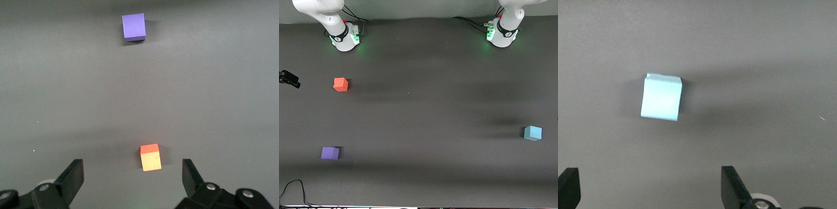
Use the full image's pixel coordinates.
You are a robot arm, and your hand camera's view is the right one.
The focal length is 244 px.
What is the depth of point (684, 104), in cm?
43.7
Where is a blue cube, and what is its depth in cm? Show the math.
Location: (662, 97)
Endpoints: (643, 94), (680, 99)
Apparent size = √((680 − 643)² + (99 − 94)²) = 37 px
Physical size ≈ 5.8 cm
Depth = focal length × physical size / apparent size = 244 × 5.8 / 37 = 38.2 cm
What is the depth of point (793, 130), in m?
0.450
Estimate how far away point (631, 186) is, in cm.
46.9
